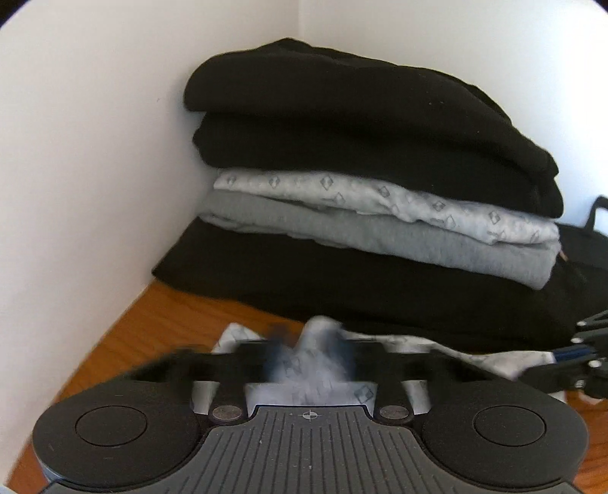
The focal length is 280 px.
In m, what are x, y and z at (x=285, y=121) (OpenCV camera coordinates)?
(-0.021, -0.113, 0.212)

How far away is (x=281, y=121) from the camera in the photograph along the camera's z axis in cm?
21.3

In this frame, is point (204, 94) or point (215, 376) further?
point (204, 94)

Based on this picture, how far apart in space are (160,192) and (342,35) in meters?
0.39

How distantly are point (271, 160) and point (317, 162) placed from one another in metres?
0.04

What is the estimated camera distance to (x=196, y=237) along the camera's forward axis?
0.22 meters

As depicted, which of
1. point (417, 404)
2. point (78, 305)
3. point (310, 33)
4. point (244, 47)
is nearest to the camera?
point (417, 404)

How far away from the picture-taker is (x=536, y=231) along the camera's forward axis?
0.549ft

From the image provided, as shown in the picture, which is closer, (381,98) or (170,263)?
(381,98)

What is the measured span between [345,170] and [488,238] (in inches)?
4.81

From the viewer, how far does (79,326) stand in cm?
13.1

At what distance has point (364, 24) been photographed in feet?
1.09

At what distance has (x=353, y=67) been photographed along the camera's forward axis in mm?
171

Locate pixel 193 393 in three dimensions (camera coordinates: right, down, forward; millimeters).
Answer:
(-31, 36, 66)

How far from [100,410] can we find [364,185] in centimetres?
21.3

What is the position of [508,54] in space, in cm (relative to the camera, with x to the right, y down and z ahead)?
(31.0, -32.4, 27.7)

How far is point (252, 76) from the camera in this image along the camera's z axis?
18.9 centimetres

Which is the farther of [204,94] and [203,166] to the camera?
[203,166]

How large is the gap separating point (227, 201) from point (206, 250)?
5.2 cm

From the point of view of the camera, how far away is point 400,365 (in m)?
0.08

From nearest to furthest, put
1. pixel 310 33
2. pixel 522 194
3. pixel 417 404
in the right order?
pixel 417 404 → pixel 522 194 → pixel 310 33

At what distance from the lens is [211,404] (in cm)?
6.2

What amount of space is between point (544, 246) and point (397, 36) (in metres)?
0.38
